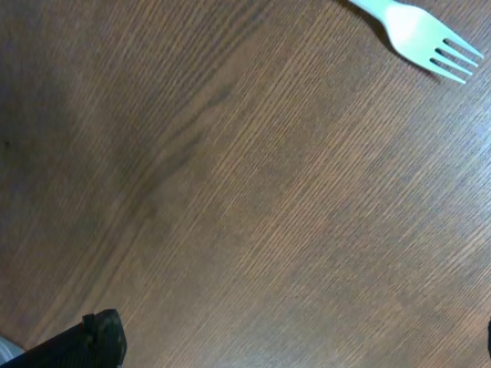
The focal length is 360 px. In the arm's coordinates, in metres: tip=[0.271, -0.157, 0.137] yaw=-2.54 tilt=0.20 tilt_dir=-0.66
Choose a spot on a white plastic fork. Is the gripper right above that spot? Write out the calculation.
White plastic fork: at (419, 34)
Spot straight below the gripper: (312, 198)
Gap right in the picture ≈ 0.060 m
Gap up in the picture ≈ 0.098 m
Picture right, in the arm's axes = (cos(yaw), sin(yaw)) = (cos(-2.54), sin(-2.54)) = (-0.824, -0.566)
Picture up, in the arm's axes = (-sin(yaw), cos(yaw)) = (0.566, -0.824)
Move = gap right * picture right + gap up * picture up = 0.060 * (-0.824, -0.566) + 0.098 * (0.566, -0.824) = (0.006, -0.115) m
Goal = tip + move = (0.271, -0.157) + (0.006, -0.115) = (0.277, -0.272) m
Distance to move = sqrt(0.006^2 + (-0.115)^2) = 0.115 m
Lined up (within 0.02 m)? 0.115 >= 0.02, so no
